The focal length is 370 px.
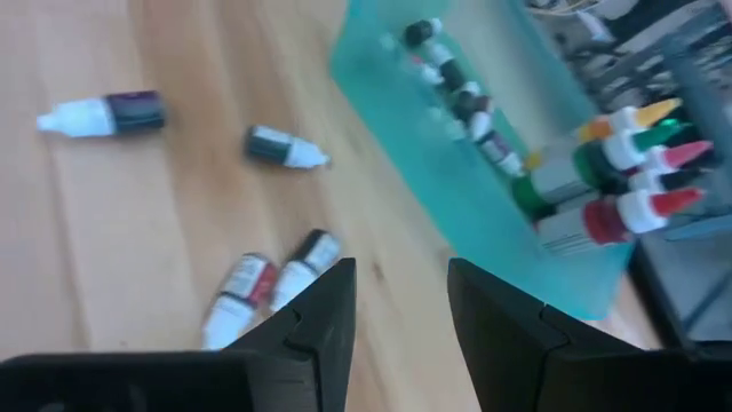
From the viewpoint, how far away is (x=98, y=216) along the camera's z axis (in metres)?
0.165

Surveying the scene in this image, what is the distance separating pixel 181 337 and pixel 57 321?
4.6cm

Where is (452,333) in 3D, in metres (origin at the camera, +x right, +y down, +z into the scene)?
(0.056, 0.082, 0.243)

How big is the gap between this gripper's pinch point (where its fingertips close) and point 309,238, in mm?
100

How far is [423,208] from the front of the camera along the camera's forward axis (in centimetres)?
26.9

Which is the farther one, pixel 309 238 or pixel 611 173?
pixel 611 173

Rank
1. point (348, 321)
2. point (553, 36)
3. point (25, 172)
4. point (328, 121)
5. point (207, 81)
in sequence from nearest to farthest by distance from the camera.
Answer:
1. point (348, 321)
2. point (25, 172)
3. point (207, 81)
4. point (328, 121)
5. point (553, 36)

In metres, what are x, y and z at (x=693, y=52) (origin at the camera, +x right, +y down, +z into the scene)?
(2.097, -1.004, 2.368)

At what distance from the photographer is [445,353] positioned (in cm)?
23.5

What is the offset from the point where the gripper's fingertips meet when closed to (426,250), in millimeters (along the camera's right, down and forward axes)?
(30, 10, 148)

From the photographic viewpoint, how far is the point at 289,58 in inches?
10.03

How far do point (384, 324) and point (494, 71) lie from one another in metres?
0.282

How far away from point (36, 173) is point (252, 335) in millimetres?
160

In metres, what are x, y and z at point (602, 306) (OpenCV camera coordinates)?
(0.145, 0.060, 0.227)

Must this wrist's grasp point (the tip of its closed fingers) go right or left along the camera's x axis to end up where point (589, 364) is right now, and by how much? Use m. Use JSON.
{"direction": "right", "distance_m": 0.018}

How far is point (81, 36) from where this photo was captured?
189mm

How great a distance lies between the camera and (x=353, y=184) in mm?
245

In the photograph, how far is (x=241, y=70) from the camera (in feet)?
0.759

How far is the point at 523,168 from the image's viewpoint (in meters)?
0.337

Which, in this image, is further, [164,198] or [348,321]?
[164,198]

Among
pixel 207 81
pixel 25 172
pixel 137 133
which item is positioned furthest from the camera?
pixel 207 81

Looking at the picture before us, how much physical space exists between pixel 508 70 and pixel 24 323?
394 millimetres

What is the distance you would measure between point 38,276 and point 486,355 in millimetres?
172

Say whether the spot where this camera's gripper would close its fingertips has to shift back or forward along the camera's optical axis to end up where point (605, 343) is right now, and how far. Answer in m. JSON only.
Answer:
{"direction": "back", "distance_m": 0.051}

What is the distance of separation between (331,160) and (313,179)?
0.064 feet

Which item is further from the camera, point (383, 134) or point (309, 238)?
point (383, 134)

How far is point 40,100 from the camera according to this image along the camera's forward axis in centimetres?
16.9
